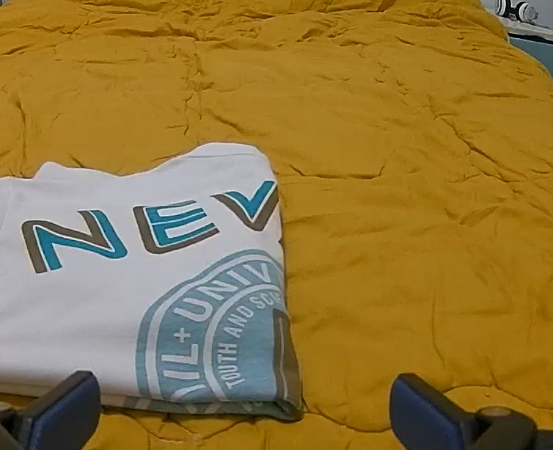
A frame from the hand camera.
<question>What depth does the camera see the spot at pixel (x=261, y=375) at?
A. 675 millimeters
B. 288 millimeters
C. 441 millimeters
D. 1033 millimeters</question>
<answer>B</answer>
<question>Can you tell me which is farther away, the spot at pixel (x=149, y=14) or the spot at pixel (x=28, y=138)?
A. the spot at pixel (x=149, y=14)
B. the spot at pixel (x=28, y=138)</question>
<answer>A</answer>
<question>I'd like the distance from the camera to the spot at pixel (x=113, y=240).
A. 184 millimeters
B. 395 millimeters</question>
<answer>B</answer>
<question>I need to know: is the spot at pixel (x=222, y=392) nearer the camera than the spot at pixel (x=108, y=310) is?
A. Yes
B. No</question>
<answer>A</answer>
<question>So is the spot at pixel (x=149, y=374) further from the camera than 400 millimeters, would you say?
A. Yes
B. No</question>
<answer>B</answer>
